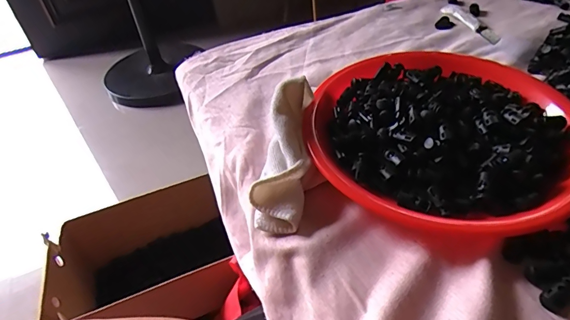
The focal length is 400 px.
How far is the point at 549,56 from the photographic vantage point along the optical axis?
475mm

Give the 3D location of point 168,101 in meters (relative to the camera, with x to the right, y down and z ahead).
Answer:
(-0.400, -0.200, 1.363)

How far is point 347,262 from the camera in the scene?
310 millimetres

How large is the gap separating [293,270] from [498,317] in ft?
0.48

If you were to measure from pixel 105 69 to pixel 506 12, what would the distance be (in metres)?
1.30

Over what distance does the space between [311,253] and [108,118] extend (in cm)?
127.6

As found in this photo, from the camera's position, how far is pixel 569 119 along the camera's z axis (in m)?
0.37

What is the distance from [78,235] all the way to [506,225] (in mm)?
752

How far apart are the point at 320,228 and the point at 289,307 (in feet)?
0.22

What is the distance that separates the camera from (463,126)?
0.37 metres

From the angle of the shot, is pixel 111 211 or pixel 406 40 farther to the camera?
pixel 111 211

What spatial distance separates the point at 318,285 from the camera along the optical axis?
0.977 feet

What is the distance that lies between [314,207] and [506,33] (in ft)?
1.27

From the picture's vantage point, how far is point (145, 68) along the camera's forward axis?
1.41m

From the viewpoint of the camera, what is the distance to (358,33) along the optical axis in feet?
1.87

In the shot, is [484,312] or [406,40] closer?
[484,312]

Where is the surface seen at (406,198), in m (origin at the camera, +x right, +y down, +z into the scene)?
(0.101, 0.032, 0.329)

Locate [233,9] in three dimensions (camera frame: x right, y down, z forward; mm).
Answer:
(-204, -599, 1574)

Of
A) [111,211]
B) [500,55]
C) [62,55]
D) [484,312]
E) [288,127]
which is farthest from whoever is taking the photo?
[62,55]

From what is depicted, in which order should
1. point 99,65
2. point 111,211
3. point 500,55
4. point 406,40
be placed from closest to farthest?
point 500,55 < point 406,40 < point 111,211 < point 99,65

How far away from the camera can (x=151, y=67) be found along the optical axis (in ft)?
4.64

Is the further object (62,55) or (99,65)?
(62,55)

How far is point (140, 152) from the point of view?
1216 mm
